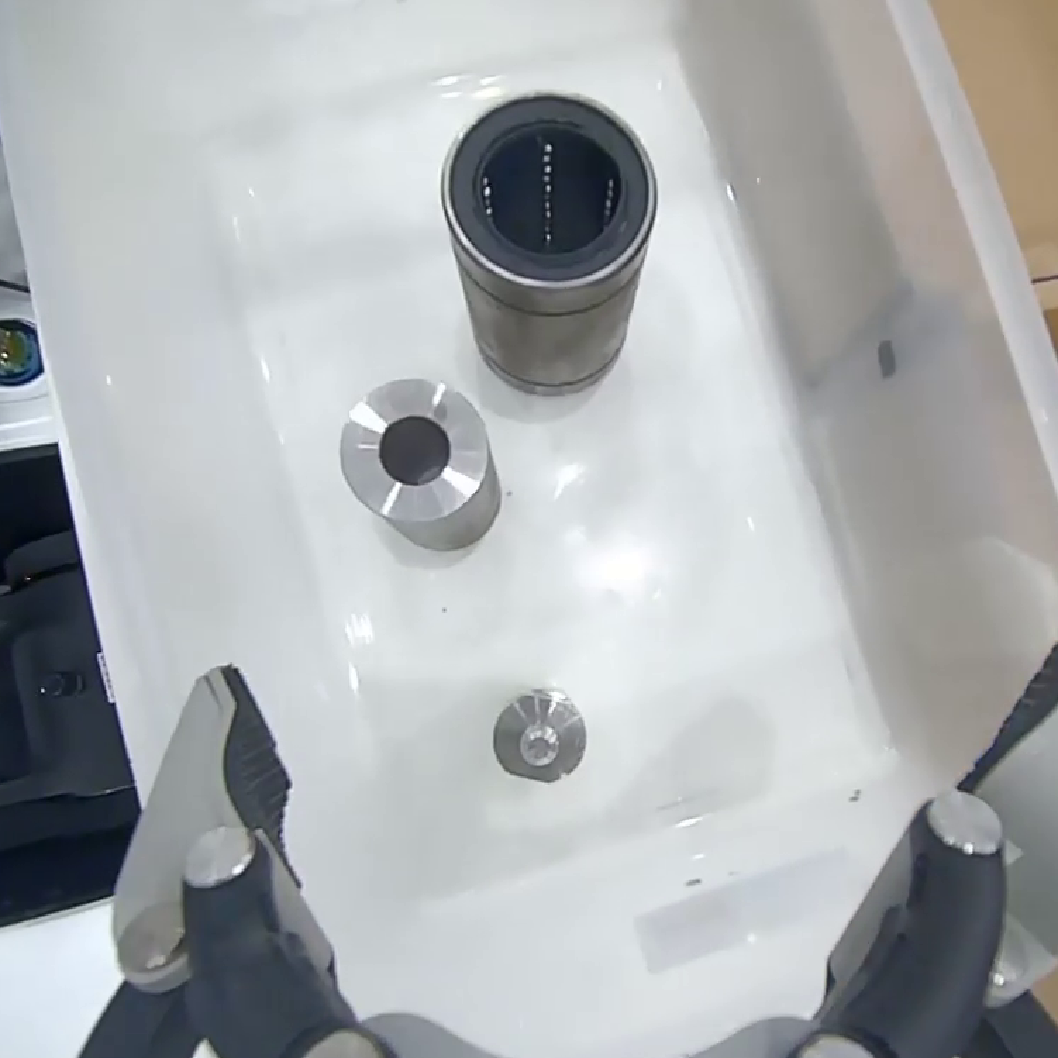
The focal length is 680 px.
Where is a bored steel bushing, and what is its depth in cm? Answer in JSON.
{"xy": [547, 183], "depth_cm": 17.6}
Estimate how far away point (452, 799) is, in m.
0.22
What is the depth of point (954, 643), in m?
0.19
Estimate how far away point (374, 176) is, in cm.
22.0
